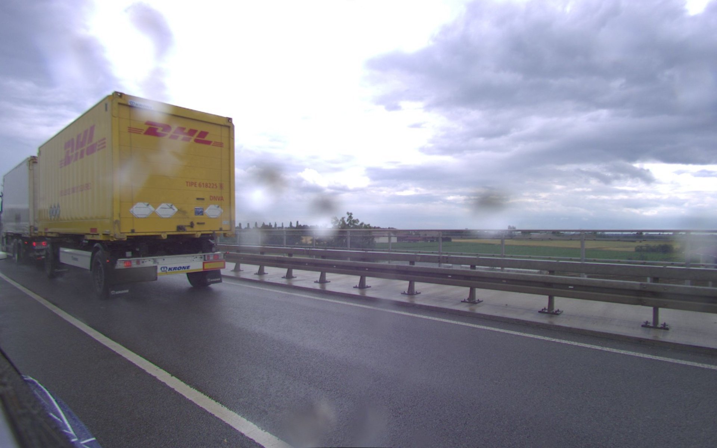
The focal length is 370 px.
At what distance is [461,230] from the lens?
1042cm

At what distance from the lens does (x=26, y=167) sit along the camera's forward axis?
42.7 feet

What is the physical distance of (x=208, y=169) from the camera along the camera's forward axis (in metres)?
6.24

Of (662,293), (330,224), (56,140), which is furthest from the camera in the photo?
(330,224)

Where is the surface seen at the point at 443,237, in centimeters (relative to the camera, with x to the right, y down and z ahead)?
(264, 42, 1093)

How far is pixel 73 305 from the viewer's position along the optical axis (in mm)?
7302

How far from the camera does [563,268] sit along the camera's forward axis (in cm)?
583

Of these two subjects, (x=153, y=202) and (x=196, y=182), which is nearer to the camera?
(x=153, y=202)

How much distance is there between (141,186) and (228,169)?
4.55 ft

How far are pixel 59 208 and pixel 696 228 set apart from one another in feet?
47.7

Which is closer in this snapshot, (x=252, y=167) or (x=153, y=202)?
(x=153, y=202)

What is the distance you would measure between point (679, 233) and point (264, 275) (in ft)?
27.2

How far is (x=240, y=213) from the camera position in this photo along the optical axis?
22.1 ft

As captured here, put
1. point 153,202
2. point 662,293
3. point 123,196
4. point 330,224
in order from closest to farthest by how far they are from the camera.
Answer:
point 662,293 → point 153,202 → point 123,196 → point 330,224

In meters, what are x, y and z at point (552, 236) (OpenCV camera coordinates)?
(4.77, 0.33, 8.92)

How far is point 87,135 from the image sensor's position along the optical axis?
787cm

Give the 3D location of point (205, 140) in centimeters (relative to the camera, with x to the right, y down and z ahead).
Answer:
(-246, -133, 621)

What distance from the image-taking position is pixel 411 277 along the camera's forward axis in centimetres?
734

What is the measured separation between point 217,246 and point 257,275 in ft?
3.25

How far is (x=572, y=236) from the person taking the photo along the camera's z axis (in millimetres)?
8626

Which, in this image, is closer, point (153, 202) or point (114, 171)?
point (153, 202)

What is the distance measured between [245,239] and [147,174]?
1914 mm

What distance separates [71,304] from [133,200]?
296 cm
